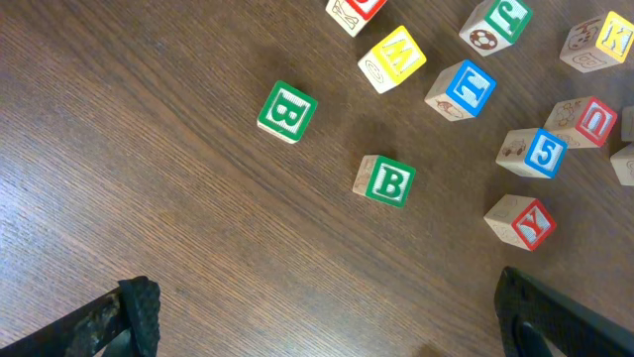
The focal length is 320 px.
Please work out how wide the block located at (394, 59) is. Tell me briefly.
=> The block located at (394, 59): about 1.5 inches.
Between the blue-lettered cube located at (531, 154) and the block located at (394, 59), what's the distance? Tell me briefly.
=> Estimated: 5.0 inches.
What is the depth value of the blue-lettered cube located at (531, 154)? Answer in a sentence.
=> The blue-lettered cube located at (531, 154) sits about 9.4 inches away.
